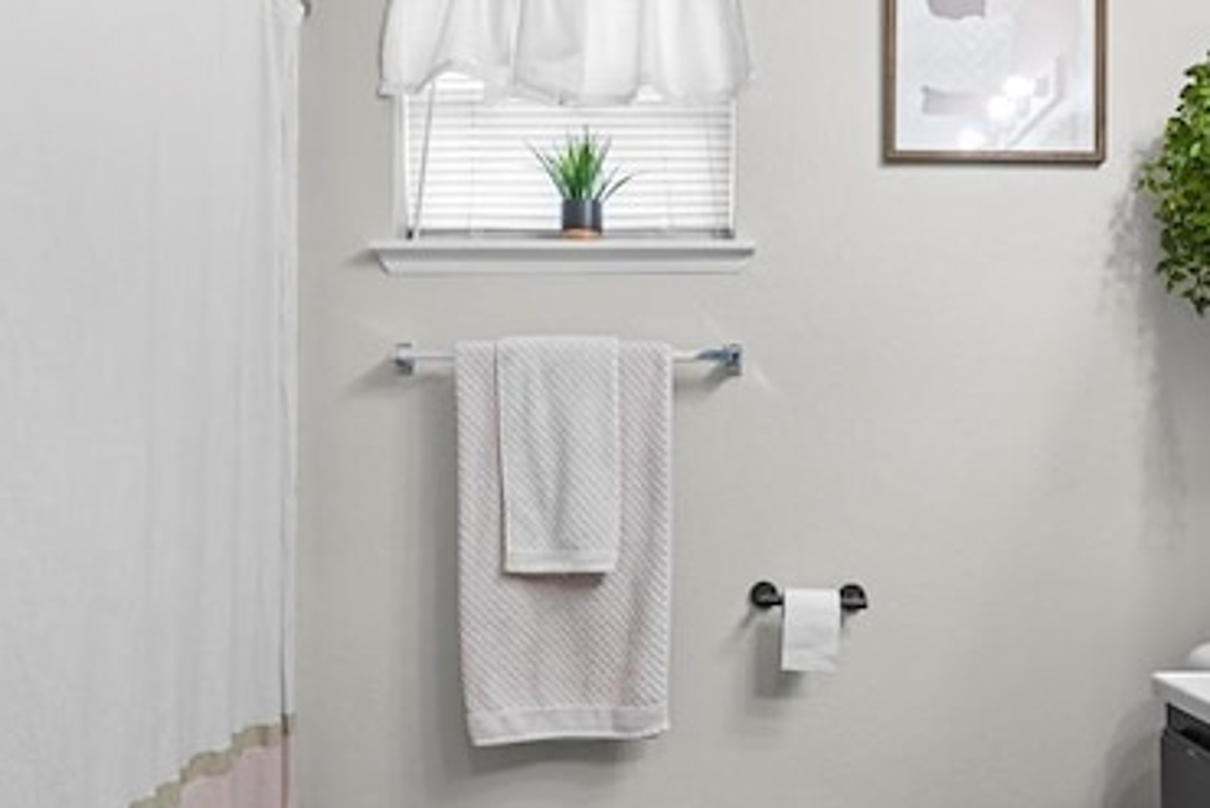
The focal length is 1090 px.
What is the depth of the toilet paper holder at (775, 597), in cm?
198.2
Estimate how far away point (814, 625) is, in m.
1.927
